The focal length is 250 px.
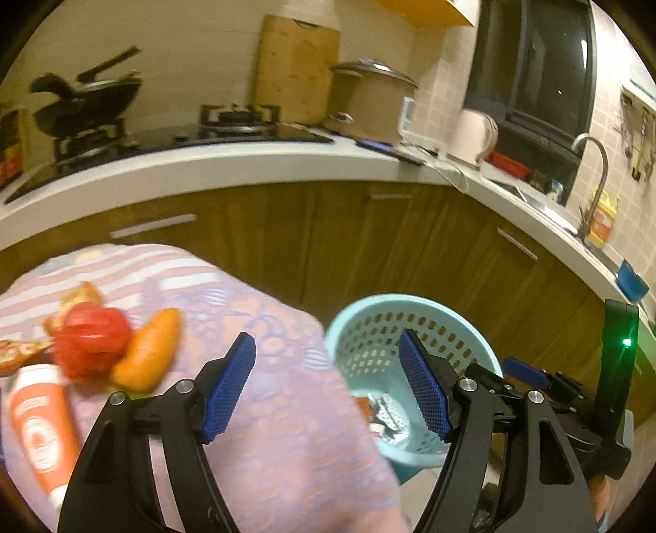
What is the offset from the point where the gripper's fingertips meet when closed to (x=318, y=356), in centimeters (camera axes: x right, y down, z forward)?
(-0.9, 4.5, 9.6)

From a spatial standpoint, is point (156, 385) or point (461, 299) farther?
point (461, 299)

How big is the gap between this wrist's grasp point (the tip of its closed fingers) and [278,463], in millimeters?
108

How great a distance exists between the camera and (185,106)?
2.017 feet

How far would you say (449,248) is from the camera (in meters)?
0.725

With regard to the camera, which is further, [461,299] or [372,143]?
[461,299]

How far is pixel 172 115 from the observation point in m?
0.608

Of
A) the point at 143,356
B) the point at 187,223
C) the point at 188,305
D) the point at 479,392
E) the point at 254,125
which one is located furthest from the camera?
the point at 254,125

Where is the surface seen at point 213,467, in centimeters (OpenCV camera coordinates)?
(-8.1, 13.8, 12.4)

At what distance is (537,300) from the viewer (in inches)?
19.33

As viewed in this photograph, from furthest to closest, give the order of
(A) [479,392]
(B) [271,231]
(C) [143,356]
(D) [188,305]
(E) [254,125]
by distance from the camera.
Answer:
1. (E) [254,125]
2. (B) [271,231]
3. (D) [188,305]
4. (C) [143,356]
5. (A) [479,392]

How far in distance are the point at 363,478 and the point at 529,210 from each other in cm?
67.2

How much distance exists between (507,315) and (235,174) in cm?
74.8

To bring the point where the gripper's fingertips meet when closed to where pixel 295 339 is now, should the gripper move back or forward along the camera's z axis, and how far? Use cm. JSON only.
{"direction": "forward", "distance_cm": 10.5}

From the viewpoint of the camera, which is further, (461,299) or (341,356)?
(461,299)

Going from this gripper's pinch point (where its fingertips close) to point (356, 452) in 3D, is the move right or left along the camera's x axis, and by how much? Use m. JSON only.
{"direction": "right", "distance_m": 0.023}

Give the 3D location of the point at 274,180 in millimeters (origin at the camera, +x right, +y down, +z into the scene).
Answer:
(-85, -147, 383)

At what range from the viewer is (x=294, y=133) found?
1.626 feet

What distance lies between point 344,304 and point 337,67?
2.299 ft

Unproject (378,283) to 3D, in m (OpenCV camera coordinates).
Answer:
(0.161, 0.038, 0.789)

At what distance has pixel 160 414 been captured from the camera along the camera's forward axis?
0.181ft

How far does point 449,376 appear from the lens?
7.9cm

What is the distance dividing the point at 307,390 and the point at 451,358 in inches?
11.95

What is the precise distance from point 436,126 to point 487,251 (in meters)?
0.756

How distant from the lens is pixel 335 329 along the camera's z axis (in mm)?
318

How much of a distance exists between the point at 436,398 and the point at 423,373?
1.4 centimetres

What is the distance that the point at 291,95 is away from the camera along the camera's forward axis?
737 millimetres
